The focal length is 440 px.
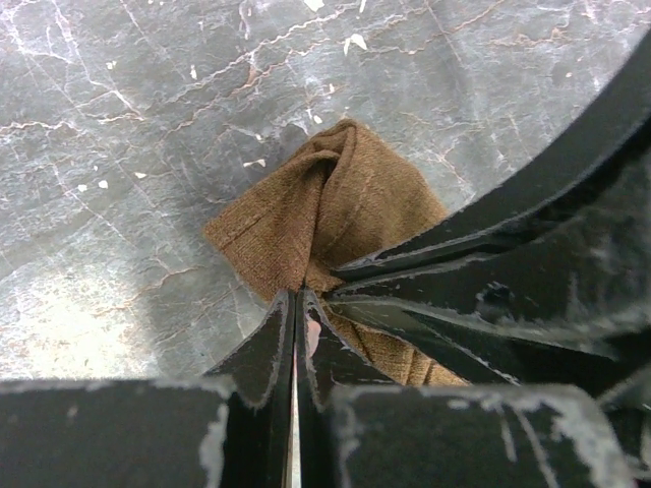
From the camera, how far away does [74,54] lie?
0.510 ft

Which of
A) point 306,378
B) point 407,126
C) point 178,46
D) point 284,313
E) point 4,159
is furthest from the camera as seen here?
point 407,126

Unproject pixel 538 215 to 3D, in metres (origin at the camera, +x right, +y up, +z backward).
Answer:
(0.042, 0.006, -0.089)

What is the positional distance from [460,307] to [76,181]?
0.138 meters

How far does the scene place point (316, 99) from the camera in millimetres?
189

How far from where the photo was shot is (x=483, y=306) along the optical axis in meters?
0.092

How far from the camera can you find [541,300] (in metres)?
0.076

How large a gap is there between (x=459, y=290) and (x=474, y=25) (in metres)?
0.173

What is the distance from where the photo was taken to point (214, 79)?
0.173 meters

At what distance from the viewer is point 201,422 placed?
0.103ft

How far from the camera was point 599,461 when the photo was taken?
0.102 feet

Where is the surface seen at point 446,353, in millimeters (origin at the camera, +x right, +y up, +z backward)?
(35, -32, -130)

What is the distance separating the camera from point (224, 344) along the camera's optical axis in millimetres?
171

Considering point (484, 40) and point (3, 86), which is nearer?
point (3, 86)

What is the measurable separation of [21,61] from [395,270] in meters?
0.149

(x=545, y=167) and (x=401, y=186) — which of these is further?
(x=401, y=186)

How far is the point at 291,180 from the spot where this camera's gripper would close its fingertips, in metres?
0.044

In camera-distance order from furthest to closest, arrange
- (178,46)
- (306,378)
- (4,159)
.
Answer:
1. (178,46)
2. (4,159)
3. (306,378)

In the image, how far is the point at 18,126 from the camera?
5.84 inches

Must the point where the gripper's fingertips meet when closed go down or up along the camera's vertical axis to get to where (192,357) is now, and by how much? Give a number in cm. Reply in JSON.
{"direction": "down", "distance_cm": 2.5}

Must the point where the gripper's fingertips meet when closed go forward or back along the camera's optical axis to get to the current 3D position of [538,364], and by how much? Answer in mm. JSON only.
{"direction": "back", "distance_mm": 51}

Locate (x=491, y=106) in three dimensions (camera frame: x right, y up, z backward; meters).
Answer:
(0.082, 0.068, -0.221)

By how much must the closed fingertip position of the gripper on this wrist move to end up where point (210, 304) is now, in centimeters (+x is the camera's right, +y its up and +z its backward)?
(-3.5, -0.5, -2.1)

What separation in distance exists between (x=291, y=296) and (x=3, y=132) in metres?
0.116

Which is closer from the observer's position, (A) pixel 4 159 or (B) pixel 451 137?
(A) pixel 4 159

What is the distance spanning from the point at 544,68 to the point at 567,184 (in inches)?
7.33

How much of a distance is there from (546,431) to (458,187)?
7.52 inches
